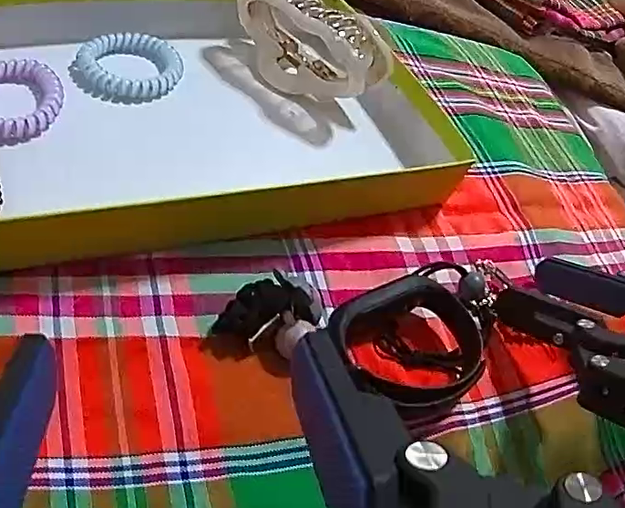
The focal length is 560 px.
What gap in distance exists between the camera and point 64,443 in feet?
0.510

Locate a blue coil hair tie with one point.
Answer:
(126,66)

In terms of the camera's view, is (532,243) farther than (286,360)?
Yes

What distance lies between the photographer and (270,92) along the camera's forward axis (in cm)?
29.3

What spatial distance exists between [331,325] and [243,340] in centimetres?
3.2

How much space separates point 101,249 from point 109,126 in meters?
0.075

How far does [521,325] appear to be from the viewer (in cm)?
24.1

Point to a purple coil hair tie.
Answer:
[5, 100]

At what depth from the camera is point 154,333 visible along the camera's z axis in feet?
0.619

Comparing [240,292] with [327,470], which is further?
[240,292]

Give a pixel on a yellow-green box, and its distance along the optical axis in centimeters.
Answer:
(143,226), 19.0 centimeters

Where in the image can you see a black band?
(412,349)

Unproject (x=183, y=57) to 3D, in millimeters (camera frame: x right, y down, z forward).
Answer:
(-68, -107, 288)

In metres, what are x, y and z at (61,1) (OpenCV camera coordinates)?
(-0.126, -0.132, 0.248)

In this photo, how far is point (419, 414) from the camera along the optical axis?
20.0 cm

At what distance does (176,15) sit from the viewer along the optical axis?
0.289m

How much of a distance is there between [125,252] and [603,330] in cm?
19.3

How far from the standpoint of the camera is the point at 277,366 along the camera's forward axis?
0.201 metres

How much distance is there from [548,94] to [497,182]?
0.568 feet

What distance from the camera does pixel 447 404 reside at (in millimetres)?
200

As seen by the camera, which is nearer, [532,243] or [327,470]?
[327,470]
